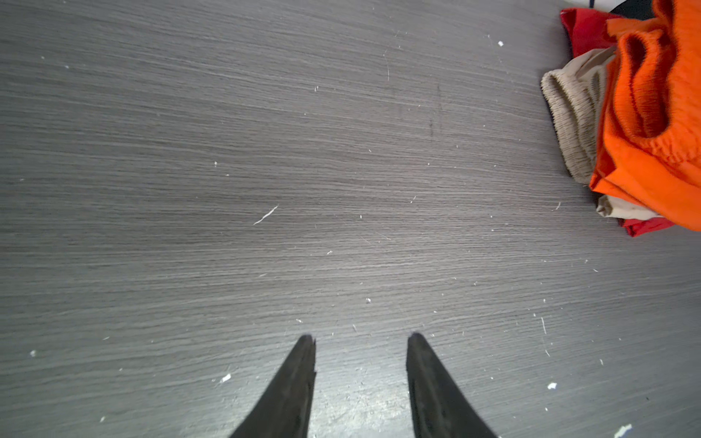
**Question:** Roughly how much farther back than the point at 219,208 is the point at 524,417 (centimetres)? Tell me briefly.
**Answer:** By about 4.9 centimetres.

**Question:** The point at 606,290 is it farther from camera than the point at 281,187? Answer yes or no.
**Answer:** yes

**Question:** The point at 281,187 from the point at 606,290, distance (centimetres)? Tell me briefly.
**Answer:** My estimate is 41.3 centimetres.

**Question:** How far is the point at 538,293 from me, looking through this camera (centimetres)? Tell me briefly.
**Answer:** 28.0 centimetres, roughly.

